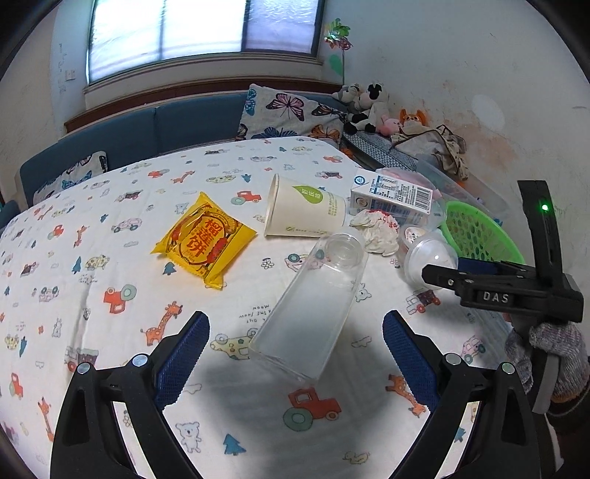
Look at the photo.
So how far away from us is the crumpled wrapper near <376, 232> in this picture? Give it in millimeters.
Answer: 246 mm
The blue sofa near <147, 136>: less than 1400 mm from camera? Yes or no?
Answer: yes
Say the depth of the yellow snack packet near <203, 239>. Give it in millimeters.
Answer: 214 mm
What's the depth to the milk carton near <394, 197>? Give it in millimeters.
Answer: 256 mm
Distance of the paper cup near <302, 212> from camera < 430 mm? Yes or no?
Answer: yes
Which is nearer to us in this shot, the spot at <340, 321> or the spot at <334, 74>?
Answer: the spot at <340, 321>
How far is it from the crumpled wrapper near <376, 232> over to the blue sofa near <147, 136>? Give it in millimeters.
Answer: 1213 mm
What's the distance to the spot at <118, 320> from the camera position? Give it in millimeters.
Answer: 169 mm
